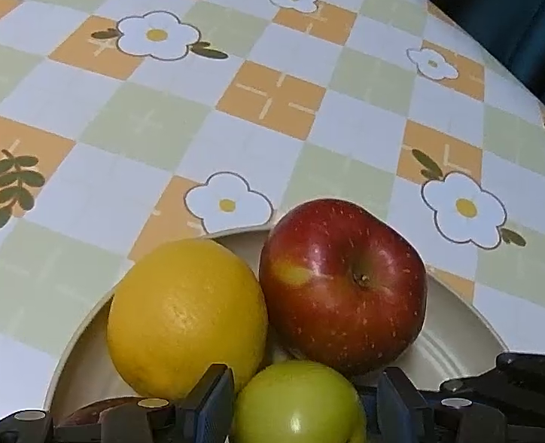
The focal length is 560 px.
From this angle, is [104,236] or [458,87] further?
[458,87]

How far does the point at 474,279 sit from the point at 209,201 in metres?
0.141

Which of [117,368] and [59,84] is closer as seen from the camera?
[117,368]

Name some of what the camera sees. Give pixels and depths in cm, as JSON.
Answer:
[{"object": "big red apple", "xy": [342, 284], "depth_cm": 18.8}, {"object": "checked flowered tablecloth", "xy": [74, 128], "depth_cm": 27.7}, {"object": "round green apple", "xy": [297, 423], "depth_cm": 16.1}, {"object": "yellow orange", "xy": [187, 316], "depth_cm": 17.1}]

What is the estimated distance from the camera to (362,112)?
0.337 m

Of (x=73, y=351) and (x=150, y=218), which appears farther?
(x=150, y=218)

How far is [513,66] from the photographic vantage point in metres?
0.539

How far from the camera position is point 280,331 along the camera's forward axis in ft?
0.637

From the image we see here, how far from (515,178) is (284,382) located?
0.783 ft

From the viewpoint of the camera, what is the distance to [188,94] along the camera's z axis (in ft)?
1.023

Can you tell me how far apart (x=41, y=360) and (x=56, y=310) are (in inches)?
0.91

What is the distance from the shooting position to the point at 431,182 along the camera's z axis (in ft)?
1.032

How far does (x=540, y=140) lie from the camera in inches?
14.69

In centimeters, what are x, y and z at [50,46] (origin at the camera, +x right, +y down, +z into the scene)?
(-13.5, -10.6, 31.2)

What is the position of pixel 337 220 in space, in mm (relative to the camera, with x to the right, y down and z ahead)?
(23, 0, 196)

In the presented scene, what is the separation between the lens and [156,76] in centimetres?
31.5

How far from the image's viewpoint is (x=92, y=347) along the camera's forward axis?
0.617 ft

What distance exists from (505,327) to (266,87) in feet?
0.629
